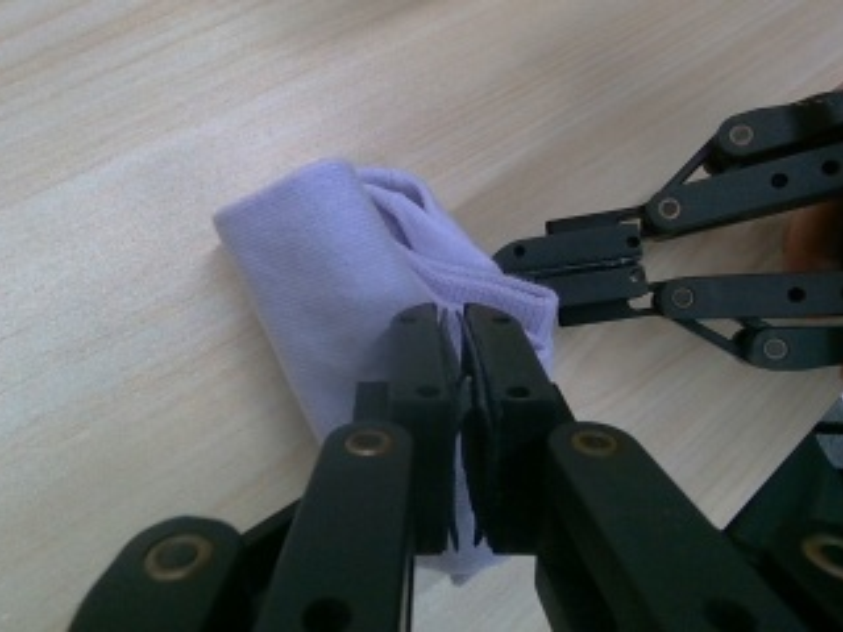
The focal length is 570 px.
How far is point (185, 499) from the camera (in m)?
0.134
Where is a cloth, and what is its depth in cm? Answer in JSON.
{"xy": [325, 248], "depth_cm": 9.7}
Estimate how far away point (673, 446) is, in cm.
18.9
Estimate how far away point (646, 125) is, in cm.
19.7
